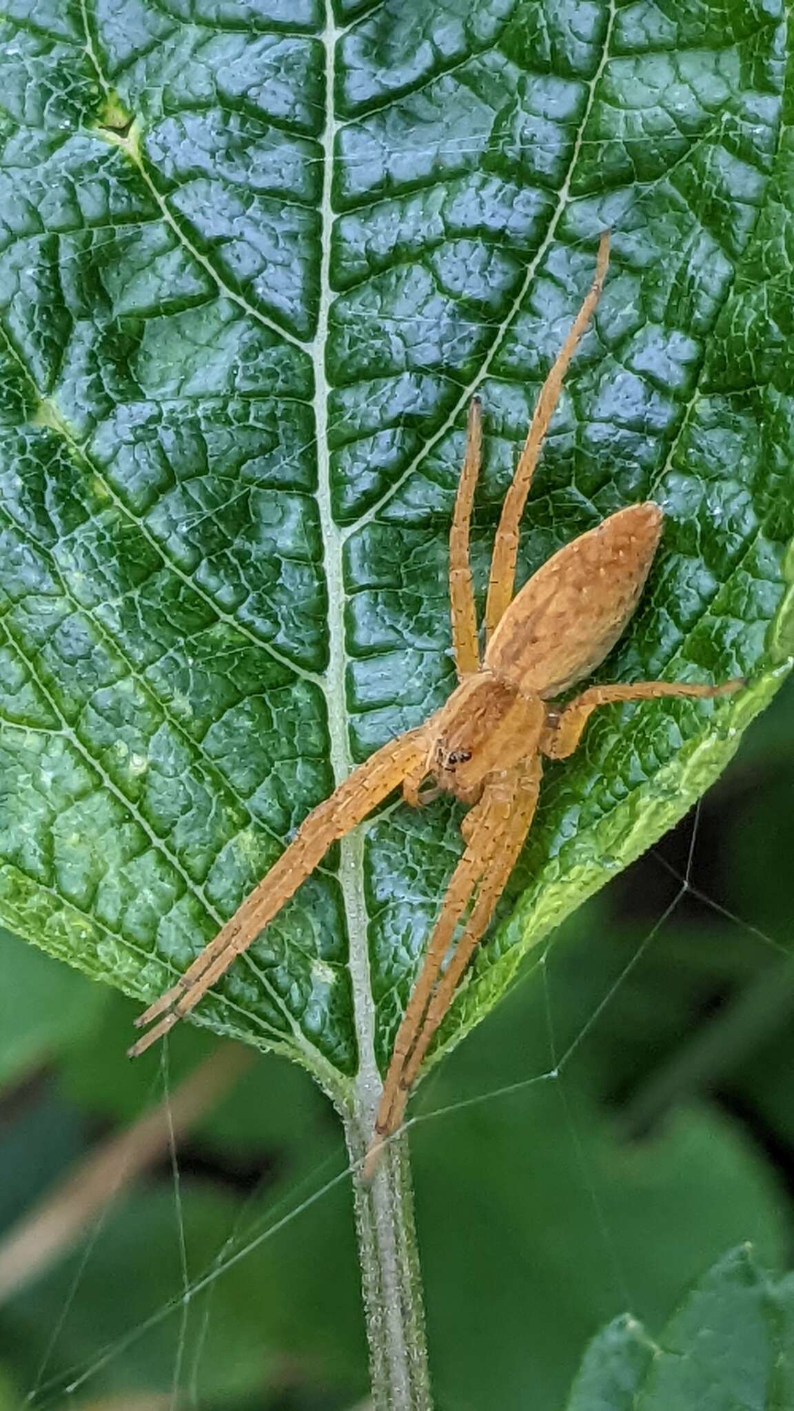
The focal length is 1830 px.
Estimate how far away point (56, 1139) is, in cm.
9.1
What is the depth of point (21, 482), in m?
0.069
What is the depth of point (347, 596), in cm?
6.9
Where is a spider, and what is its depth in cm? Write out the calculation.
Location: (476, 732)
Edge pixels: (371, 1170), (604, 239)
Apparent size = √((604 − 371)² + (1170 − 239)²) = 960 px
Actual size ≈ 3.7 cm
Depth = focal length × actual size / apparent size = 1830 × 3.7 / 960 = 7.1 cm
